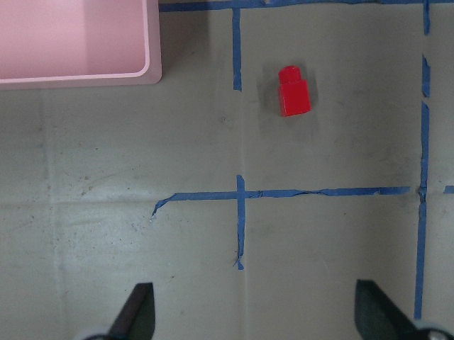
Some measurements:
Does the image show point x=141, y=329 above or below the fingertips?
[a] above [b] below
[b]
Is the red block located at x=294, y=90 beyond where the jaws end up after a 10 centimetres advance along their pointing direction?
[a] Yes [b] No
[a]
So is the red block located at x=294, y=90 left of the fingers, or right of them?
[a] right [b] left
[a]
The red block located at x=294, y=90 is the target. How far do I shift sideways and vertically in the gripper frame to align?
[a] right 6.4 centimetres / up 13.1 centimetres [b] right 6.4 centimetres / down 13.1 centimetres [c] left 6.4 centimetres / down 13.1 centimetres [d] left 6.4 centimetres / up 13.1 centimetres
[a]
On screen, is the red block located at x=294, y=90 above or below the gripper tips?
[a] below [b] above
[b]
